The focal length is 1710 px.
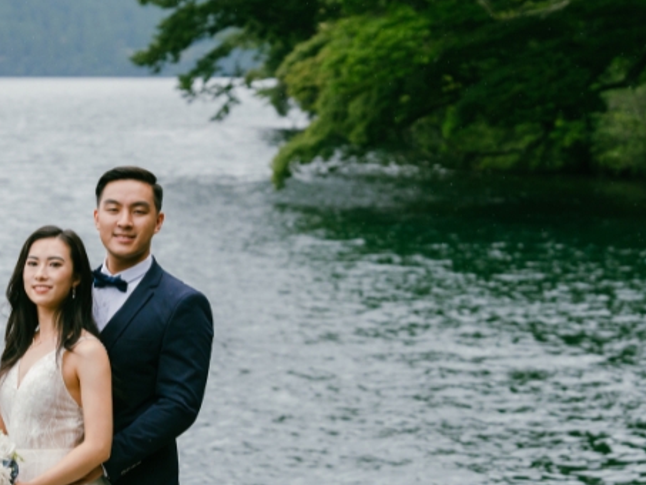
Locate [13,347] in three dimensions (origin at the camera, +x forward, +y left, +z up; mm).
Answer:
(6208, 1132, -381)

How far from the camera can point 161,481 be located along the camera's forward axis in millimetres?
6379

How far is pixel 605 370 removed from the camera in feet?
75.1

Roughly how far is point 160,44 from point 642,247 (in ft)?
71.1

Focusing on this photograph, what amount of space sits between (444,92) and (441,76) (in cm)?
60

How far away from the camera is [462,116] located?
46370mm

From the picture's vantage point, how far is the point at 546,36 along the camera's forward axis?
46399mm

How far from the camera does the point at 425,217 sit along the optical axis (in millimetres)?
44207

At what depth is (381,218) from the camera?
44211mm

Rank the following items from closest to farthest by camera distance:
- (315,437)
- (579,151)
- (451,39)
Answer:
(315,437), (451,39), (579,151)

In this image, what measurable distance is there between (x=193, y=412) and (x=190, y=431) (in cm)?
1326

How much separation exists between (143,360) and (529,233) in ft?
113

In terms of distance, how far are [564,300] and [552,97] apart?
17.6 metres

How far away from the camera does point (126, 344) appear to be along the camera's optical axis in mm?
6183

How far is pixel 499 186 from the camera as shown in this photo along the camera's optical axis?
53176 mm

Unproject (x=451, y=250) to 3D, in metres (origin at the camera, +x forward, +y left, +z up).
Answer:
(37.11, -2.71, -0.18)

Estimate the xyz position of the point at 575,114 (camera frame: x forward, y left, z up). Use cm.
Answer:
(5013, -711, 359)

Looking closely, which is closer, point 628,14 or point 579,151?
point 628,14

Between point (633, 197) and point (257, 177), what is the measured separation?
1587 centimetres

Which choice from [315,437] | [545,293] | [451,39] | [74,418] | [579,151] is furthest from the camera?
[579,151]

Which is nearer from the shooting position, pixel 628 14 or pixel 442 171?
pixel 628 14

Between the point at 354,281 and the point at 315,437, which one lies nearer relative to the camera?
the point at 315,437

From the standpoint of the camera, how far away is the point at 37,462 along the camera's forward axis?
20.0ft
